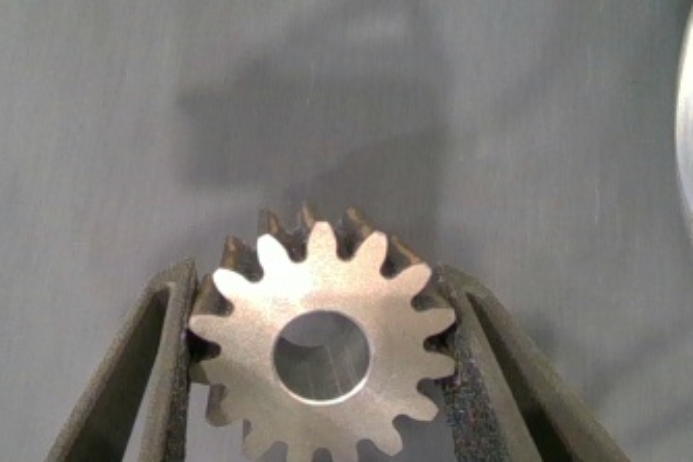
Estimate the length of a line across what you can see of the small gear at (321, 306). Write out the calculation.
Physical size ≈ 3.7 cm
Edge pixels: (321, 222), (321, 448)
Apparent size = 448 - 222 = 226 px
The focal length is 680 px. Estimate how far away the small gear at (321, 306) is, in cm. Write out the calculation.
Depth = focal length * physical size / apparent size = 680 * 3.7 / 226 = 11.1 cm
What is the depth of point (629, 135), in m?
0.157
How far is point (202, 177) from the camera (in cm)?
16.5
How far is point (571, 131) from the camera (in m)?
0.157
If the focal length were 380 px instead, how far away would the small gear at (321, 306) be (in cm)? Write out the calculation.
Depth = focal length * physical size / apparent size = 380 * 3.7 / 226 = 6.2 cm
